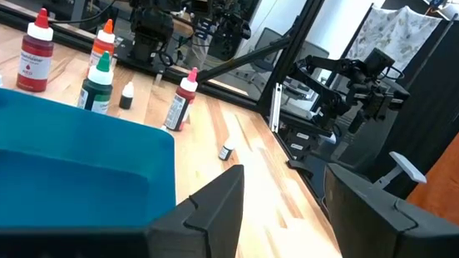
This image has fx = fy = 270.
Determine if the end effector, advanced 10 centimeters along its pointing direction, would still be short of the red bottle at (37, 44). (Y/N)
Y
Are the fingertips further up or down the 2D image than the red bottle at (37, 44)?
down
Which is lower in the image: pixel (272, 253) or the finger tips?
pixel (272, 253)
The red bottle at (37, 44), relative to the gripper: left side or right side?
left
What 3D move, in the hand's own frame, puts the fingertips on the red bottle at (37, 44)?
left: 32.9 centimeters, up: 4.1 centimeters, forward: 29.9 centimeters
